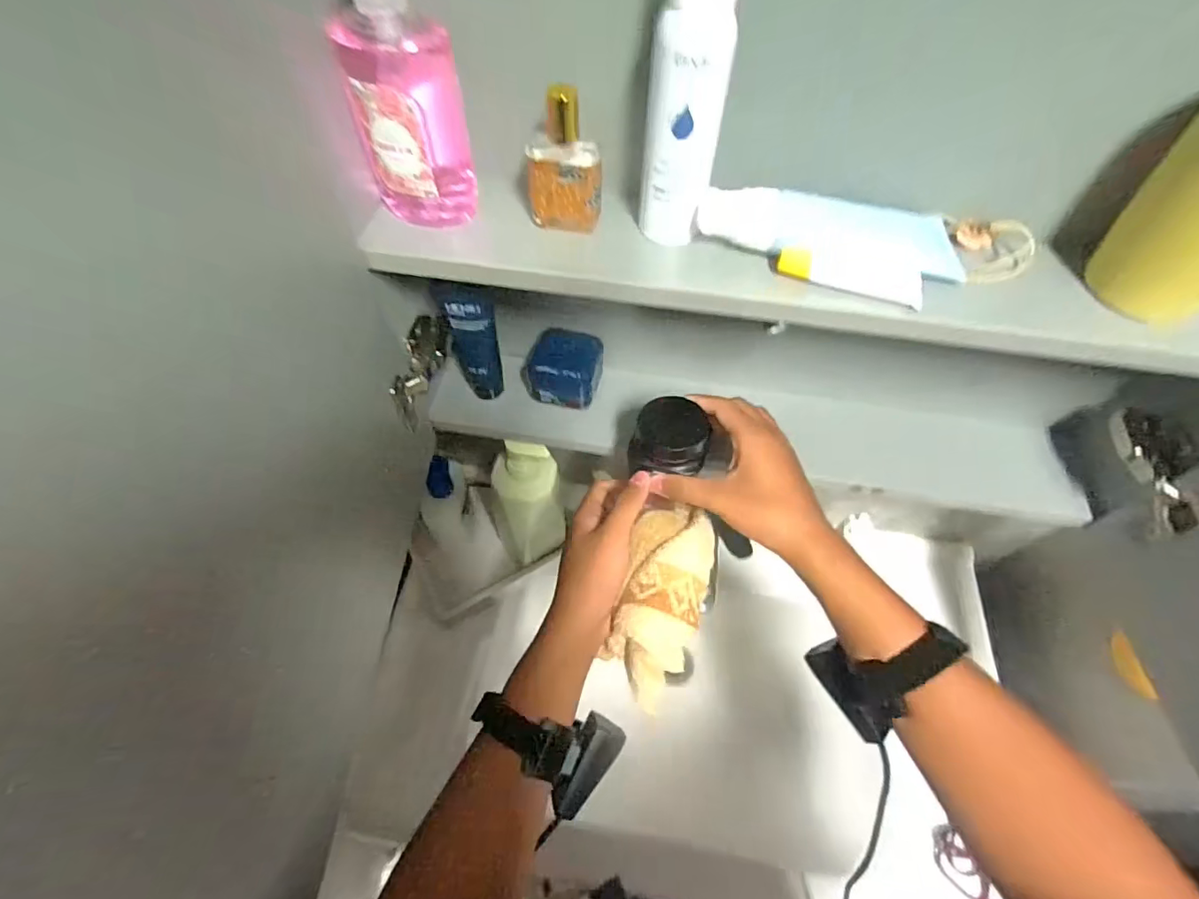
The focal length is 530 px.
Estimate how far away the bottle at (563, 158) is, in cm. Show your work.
Opposite edges: (564, 84), (563, 231)
Real span ≈ 9.6 cm
Apparent span = √((564 − 563)² + (231 − 84)²) = 147 px
Depth = focal length × real span ÷ apparent span = 530 × 9.6 ÷ 147 = 34.6 cm
